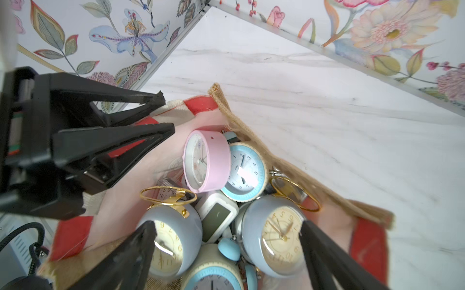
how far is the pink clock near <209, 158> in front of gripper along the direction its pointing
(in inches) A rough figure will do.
Roughly 4 in.
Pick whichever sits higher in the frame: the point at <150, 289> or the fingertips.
The fingertips.
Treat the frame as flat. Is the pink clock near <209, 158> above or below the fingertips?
Above.
